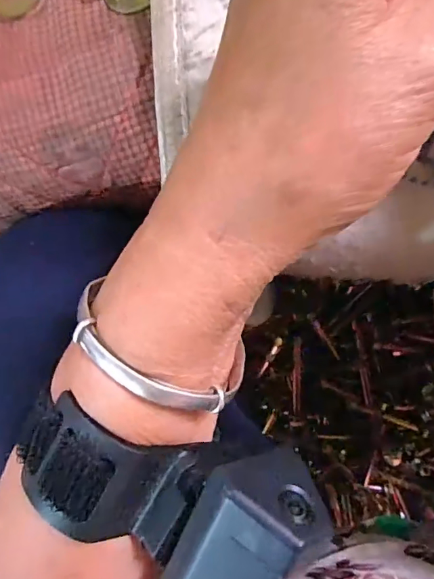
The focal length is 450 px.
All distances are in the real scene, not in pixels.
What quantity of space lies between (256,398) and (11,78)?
48.2cm

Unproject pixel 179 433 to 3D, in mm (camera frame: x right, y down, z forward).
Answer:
(-12, 45, 144)

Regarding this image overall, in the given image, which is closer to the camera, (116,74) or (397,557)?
(116,74)

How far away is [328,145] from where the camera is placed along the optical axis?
98mm

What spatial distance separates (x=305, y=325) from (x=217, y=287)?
49.0cm

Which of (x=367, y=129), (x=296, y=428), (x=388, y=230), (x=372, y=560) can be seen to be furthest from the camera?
(x=296, y=428)

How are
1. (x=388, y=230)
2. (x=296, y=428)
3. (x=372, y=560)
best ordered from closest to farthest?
1. (x=388, y=230)
2. (x=372, y=560)
3. (x=296, y=428)

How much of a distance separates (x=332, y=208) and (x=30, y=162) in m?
0.146

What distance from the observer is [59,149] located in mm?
192

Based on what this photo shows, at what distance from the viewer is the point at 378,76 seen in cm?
9.5

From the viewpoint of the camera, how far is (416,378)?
1.891ft

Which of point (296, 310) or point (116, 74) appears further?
point (296, 310)

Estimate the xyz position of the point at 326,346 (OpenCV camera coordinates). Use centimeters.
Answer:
(14.2, 7.3, 59.4)

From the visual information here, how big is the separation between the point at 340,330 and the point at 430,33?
0.521 meters

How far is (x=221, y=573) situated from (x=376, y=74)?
0.135 m

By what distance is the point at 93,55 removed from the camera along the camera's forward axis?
0.183 metres

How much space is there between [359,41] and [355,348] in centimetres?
53.8

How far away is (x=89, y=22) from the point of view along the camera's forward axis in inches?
7.31

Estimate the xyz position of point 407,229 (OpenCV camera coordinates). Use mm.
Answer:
(74, -24, 176)

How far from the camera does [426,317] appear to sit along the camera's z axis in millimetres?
569

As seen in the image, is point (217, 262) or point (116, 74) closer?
point (217, 262)

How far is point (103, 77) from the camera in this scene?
0.182 m

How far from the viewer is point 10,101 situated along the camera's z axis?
188 mm
